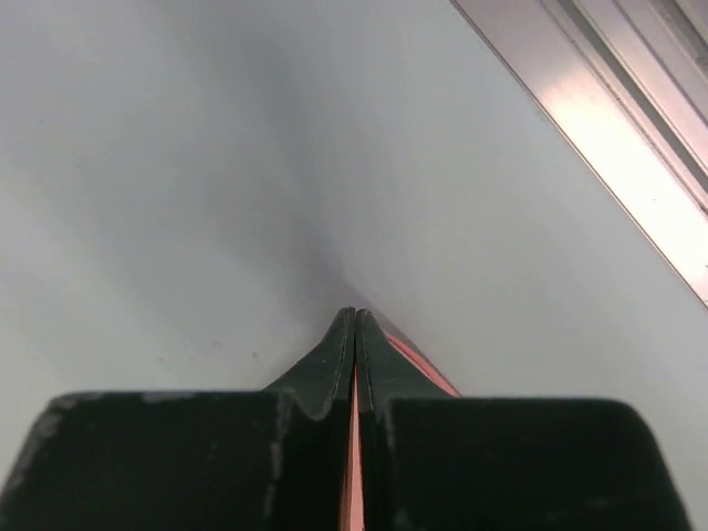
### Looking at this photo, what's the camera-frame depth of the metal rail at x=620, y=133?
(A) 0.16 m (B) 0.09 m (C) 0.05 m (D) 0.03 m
(A) 0.16 m

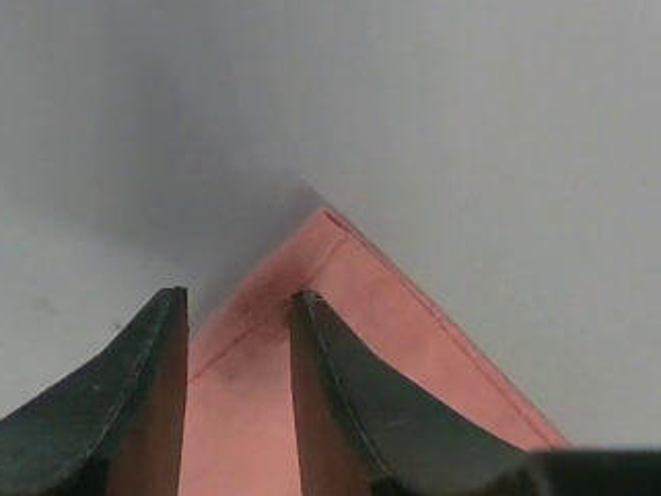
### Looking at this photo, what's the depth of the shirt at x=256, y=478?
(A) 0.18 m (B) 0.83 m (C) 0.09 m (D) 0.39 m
(A) 0.18 m

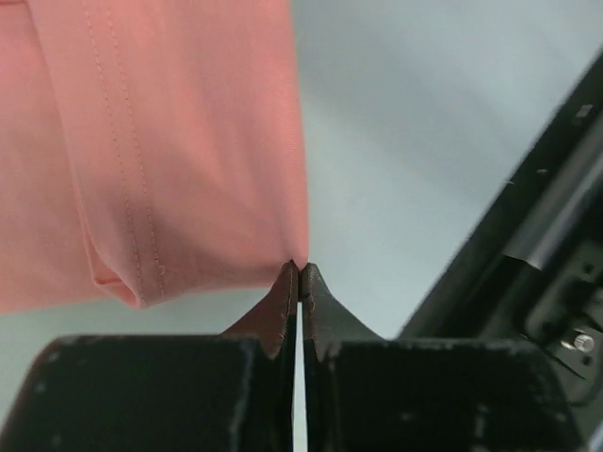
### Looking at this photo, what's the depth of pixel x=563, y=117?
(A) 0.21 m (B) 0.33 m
(A) 0.21 m

